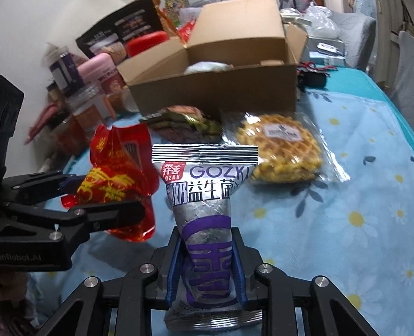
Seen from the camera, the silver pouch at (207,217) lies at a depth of 8.8 centimetres.
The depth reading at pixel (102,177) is 13.1 centimetres.
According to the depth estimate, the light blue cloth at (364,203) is 13.3 centimetres from the camera.
